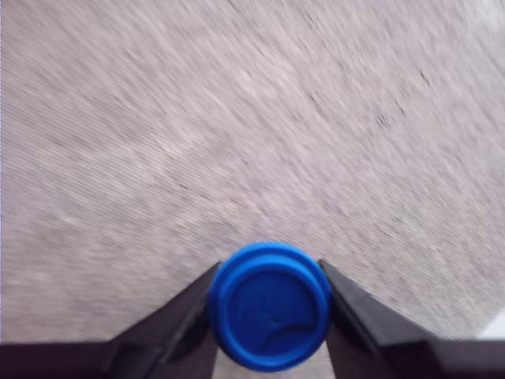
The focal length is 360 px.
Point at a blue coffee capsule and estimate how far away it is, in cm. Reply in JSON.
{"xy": [270, 305], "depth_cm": 9.8}
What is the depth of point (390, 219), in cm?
18.0
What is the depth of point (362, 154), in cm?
17.4
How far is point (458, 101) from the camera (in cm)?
18.0
